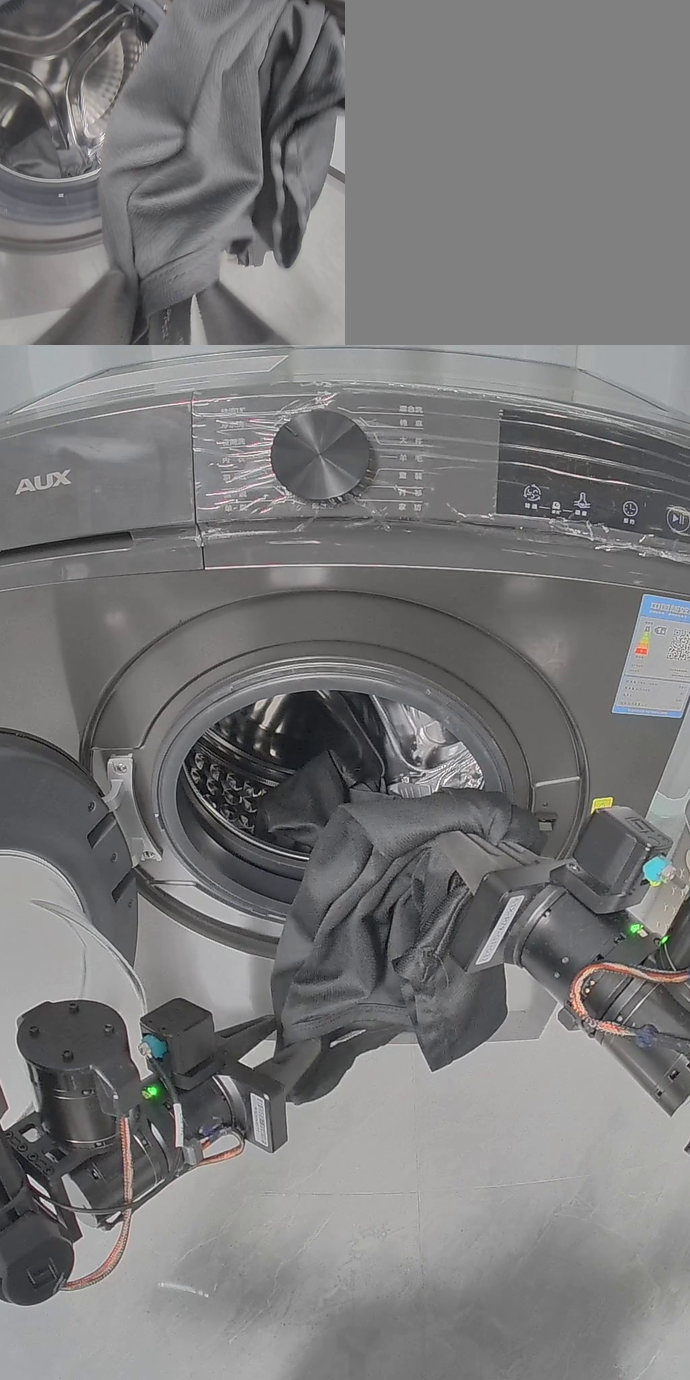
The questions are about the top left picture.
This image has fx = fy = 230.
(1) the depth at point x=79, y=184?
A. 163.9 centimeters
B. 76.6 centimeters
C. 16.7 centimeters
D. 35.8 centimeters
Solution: D
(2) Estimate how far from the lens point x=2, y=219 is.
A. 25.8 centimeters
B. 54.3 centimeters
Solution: A
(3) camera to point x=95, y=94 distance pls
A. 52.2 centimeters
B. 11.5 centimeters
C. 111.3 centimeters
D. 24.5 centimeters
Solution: A
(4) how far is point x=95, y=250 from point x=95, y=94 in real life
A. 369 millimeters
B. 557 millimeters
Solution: A
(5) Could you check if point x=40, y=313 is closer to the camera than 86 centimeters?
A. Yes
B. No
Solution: A
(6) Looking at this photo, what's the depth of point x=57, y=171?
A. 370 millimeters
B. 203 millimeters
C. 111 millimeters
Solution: A
